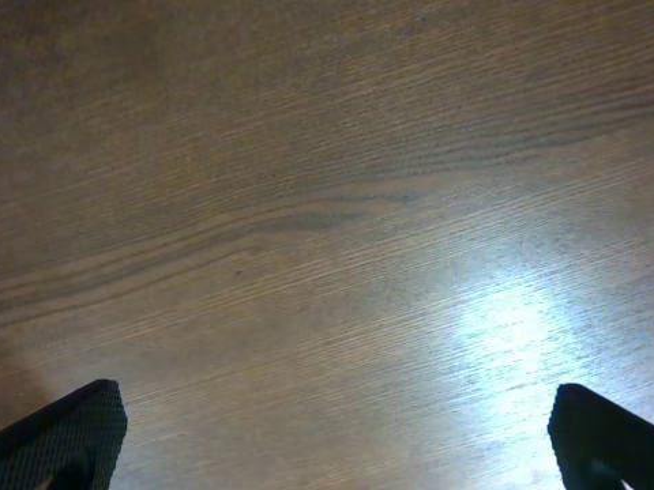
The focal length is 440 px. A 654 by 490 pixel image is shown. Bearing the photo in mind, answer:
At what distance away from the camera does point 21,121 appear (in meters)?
0.24

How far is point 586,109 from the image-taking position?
0.25m

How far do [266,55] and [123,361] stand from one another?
0.20m

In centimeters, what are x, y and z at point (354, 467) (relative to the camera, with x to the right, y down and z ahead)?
(2.0, 15.9, 31.4)

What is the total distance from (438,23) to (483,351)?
0.672 ft

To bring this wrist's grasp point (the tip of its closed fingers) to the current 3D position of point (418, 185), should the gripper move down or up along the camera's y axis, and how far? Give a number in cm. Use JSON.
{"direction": "up", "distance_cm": 6.9}

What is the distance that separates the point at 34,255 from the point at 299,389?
17.9cm

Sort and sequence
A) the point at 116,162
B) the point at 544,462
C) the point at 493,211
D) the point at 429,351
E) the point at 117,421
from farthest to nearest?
the point at 544,462
the point at 429,351
the point at 493,211
the point at 116,162
the point at 117,421

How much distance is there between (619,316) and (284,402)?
0.23m

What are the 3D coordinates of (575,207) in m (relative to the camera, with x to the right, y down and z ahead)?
(0.154, -0.023, 0.269)

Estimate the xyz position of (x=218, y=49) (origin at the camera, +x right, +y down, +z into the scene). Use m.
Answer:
(-0.057, -0.103, 0.233)

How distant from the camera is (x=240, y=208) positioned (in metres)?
0.26

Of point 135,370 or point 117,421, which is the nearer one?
point 117,421

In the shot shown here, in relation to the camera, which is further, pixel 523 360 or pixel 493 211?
pixel 523 360

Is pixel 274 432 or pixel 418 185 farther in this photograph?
pixel 274 432

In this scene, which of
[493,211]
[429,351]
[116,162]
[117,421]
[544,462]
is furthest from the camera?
[544,462]

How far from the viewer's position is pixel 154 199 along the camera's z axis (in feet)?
0.83

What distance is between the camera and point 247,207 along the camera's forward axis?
0.26 m

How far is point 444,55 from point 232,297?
0.19 m

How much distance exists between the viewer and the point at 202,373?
0.937 ft

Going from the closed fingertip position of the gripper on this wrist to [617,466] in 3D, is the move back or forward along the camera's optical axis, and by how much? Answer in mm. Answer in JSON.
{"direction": "back", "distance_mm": 23}

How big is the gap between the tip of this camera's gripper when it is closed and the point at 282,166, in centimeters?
17.8

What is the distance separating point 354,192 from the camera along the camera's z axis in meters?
0.26

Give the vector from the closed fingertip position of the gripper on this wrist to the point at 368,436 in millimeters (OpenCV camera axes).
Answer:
(27, 99, 213)

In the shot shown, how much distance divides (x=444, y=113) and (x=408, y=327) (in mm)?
134

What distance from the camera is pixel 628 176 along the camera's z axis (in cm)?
26.6

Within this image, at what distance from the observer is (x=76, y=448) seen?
80 mm
